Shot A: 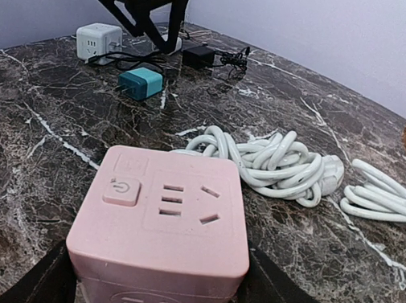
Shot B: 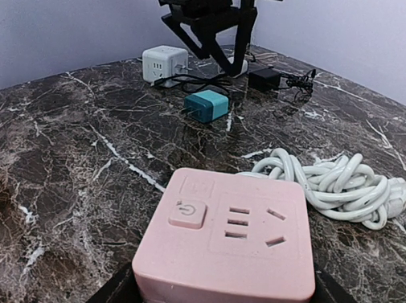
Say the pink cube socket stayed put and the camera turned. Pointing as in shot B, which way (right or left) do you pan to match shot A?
Right.
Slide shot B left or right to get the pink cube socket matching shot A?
Left.
